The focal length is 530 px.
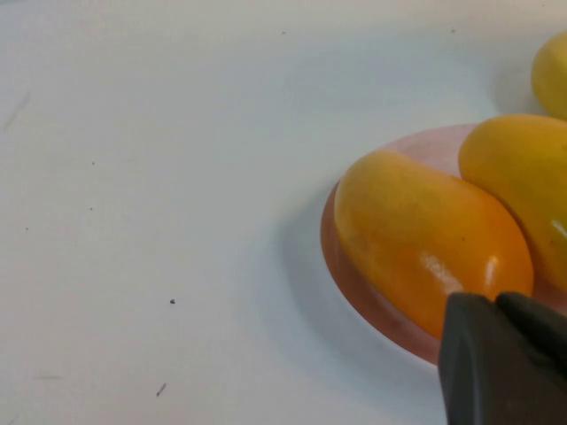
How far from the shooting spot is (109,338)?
0.273 meters

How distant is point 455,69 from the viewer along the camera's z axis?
16.65 inches

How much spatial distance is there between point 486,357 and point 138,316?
22.6 cm

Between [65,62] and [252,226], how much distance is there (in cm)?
32.5

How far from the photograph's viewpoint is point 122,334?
274 mm

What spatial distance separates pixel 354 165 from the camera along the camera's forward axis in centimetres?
27.7

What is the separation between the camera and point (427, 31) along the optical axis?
476 millimetres

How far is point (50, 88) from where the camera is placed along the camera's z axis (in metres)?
0.489

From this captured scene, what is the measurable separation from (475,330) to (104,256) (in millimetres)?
264

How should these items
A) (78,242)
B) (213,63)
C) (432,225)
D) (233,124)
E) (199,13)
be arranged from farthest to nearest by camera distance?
1. (199,13)
2. (213,63)
3. (233,124)
4. (78,242)
5. (432,225)

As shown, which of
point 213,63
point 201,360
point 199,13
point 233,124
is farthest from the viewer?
point 199,13

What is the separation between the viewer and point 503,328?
93mm

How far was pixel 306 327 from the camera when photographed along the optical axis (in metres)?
0.262

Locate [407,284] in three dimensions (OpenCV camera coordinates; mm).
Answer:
(53, 27, 224)

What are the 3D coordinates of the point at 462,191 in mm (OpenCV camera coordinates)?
(80, -12, 235)

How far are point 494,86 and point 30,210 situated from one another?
34.0 centimetres

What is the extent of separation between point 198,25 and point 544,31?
324 mm

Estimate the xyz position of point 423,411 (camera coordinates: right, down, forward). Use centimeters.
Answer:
(5.9, 8.0, 22.4)

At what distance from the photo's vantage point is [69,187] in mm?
374

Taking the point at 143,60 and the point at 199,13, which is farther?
the point at 199,13

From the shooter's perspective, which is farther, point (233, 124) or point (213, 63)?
point (213, 63)

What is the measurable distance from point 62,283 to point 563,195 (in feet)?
0.851

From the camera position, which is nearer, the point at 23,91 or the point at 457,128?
the point at 457,128
